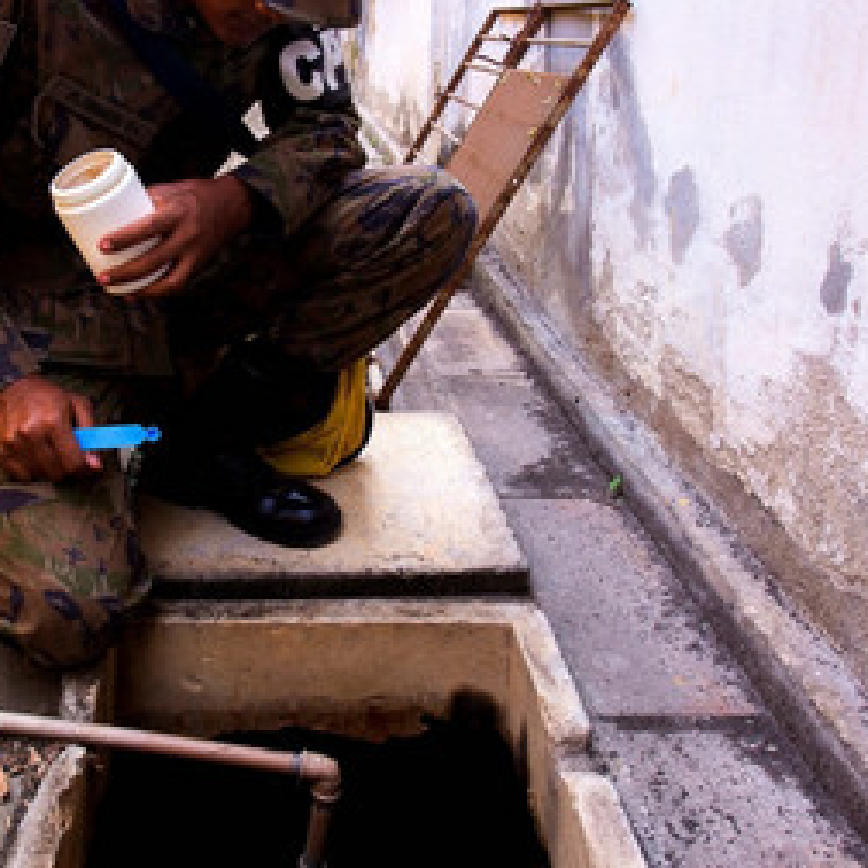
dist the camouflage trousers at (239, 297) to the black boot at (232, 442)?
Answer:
The estimated distance from the black boot at (232, 442) to the camouflage trousers at (239, 297) is 17 cm.
